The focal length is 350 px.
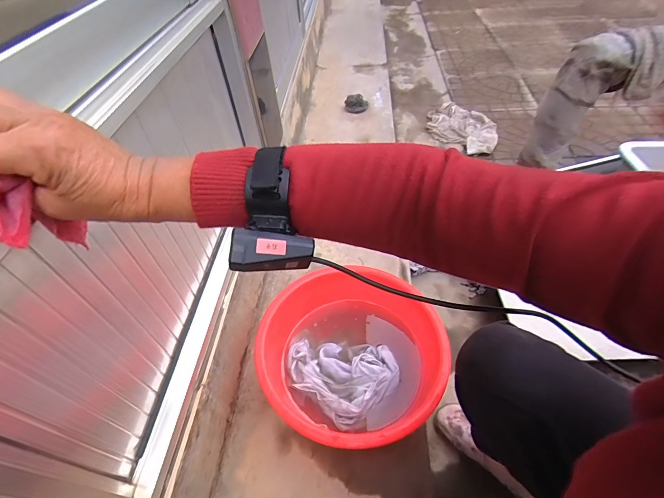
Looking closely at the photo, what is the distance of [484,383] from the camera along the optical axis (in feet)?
1.370

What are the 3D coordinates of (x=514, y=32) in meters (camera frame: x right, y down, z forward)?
(1.181, -1.398, 2.261)

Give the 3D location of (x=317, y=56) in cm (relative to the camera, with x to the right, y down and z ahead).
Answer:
(-7.9, -102.1, 185.7)

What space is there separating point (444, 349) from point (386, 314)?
0.188m

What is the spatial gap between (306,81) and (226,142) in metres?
0.917

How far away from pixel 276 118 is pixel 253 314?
585 millimetres

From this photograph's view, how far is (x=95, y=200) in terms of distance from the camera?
26.4cm

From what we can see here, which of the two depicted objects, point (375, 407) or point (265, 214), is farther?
point (375, 407)

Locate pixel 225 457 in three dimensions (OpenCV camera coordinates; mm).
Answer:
(-195, 383, 642)

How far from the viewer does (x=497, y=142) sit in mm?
1476

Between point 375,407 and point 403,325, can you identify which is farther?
point 403,325

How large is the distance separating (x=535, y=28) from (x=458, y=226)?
265.7 cm

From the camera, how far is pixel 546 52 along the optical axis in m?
2.060

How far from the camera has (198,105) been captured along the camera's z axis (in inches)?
25.86

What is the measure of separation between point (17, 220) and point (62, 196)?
3.5 cm

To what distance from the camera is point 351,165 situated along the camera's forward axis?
287 mm

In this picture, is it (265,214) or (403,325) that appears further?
(403,325)

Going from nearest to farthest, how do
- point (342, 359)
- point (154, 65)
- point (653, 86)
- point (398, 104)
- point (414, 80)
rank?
point (154, 65) → point (342, 359) → point (653, 86) → point (398, 104) → point (414, 80)

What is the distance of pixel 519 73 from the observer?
1.874 meters

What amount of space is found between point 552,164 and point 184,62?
98.7 centimetres

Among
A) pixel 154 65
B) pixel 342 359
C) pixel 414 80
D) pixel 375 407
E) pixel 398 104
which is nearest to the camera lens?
pixel 154 65

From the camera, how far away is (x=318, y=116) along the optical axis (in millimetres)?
1486

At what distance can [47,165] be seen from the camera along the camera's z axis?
237mm
